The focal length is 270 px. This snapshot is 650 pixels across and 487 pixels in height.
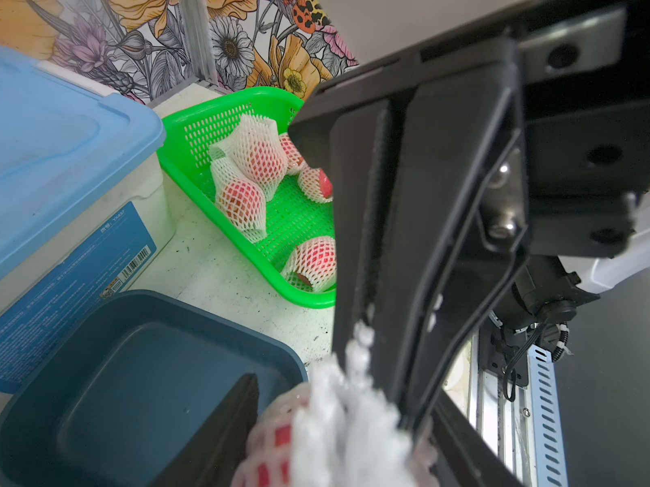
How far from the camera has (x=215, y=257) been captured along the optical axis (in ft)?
1.383

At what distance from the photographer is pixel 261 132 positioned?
40.3 centimetres

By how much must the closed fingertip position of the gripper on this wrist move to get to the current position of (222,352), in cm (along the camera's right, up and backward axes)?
(-13.1, -7.8, -25.5)

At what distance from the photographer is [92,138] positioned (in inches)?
10.62

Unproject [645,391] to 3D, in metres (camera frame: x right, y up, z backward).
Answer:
(0.496, -0.214, -0.403)

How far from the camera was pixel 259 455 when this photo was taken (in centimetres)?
7.4

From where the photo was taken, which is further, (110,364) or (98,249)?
(110,364)

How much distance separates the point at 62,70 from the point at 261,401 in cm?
41.7

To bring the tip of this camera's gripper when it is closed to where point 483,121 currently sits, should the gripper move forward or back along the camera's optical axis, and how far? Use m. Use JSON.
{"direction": "back", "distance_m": 0.042}

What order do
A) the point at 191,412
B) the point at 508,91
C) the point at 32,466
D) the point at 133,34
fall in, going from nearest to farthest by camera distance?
1. the point at 508,91
2. the point at 32,466
3. the point at 191,412
4. the point at 133,34

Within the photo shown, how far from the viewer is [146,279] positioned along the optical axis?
38.9 centimetres

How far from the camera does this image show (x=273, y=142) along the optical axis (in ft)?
1.355

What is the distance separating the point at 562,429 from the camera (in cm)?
35.9

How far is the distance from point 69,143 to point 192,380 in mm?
259

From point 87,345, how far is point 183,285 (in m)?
0.114

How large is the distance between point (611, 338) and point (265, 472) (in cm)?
63.4

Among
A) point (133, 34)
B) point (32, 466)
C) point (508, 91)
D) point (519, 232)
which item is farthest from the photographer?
point (133, 34)

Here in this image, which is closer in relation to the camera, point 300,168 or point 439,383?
point 439,383

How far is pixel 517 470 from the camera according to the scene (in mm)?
330

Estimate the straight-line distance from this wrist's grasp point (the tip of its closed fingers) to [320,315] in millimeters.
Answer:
304

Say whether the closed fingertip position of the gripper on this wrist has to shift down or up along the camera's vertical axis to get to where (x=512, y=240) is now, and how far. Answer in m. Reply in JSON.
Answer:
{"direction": "up", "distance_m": 0.049}

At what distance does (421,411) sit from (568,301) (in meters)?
0.373

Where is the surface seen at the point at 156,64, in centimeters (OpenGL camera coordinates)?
(-35.9, 36.2, -59.8)

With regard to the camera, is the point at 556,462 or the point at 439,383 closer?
the point at 439,383

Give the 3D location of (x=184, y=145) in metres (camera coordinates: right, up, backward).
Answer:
(-0.225, 0.150, -0.453)

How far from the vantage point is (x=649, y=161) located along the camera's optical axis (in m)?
0.064

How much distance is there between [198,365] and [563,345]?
0.535 meters
